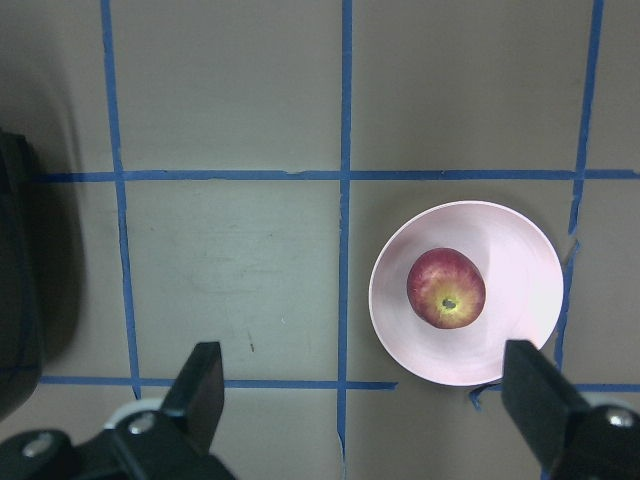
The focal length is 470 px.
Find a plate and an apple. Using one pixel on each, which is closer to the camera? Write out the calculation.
Plate: pixel (514, 255), depth: about 48.9 cm
Apple: pixel (445, 284), depth: about 43.1 cm
Compare the depths: 43.1 < 48.9
Closer: apple
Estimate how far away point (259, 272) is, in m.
0.510
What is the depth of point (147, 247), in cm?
50.7
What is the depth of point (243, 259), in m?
0.507
